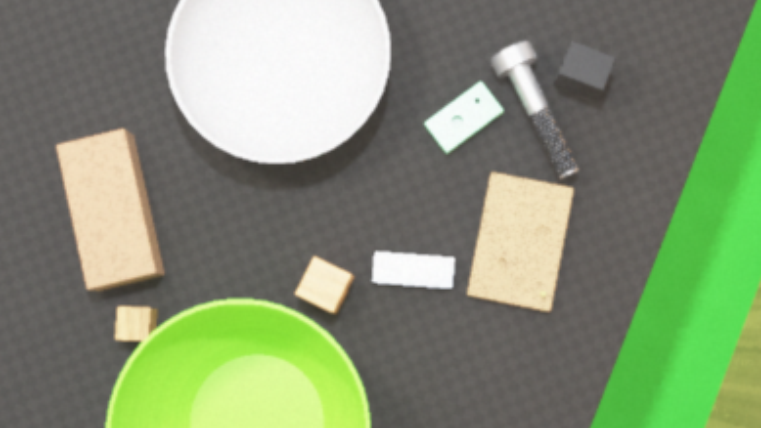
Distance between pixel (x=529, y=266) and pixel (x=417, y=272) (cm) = 9.7 cm
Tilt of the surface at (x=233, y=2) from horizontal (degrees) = 45 degrees
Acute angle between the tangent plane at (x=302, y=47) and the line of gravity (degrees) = 90 degrees
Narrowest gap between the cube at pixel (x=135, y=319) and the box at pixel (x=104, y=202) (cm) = 2.0 cm
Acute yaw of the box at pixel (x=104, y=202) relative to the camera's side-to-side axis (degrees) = 76 degrees
